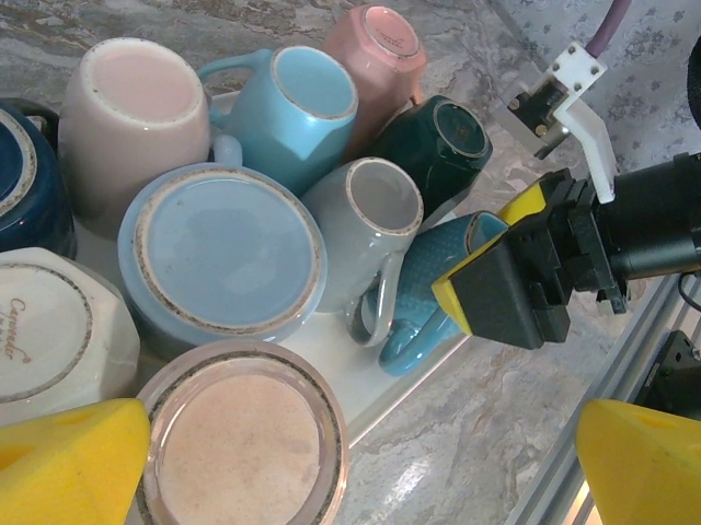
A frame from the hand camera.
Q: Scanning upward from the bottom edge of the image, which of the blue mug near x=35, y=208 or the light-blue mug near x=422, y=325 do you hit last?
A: the blue mug
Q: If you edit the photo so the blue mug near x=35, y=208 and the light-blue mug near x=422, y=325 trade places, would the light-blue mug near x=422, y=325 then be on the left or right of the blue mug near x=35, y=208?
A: left
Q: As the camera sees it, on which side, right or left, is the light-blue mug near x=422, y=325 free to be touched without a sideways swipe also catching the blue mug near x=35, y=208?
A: right
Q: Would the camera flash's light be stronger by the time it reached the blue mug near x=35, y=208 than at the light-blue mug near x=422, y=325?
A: yes
